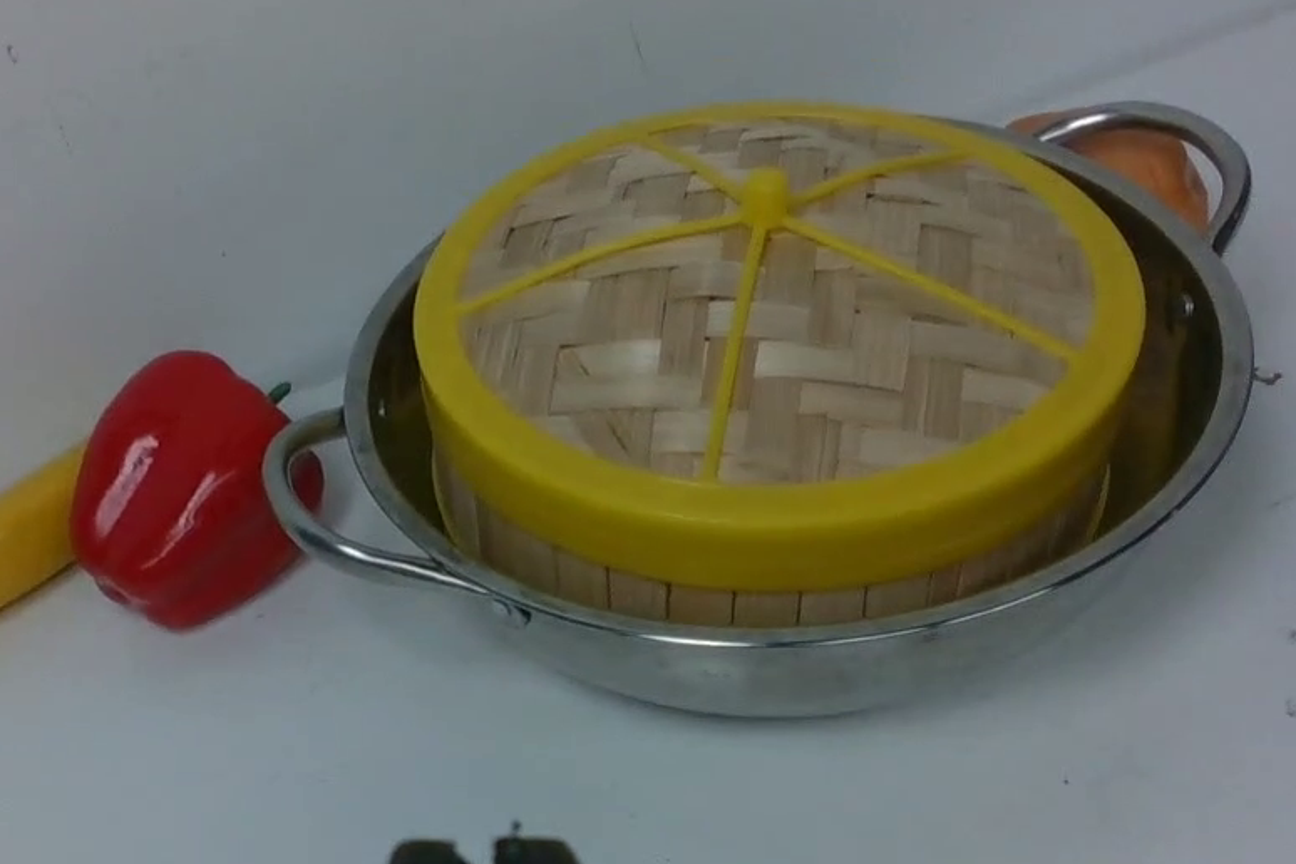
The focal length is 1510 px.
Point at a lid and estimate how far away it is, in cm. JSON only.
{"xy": [781, 308], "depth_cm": 44.0}
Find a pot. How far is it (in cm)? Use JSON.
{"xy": [699, 668], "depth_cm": 41.2}
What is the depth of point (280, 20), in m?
0.528
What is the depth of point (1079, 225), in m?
0.477
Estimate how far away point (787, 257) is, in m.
0.455
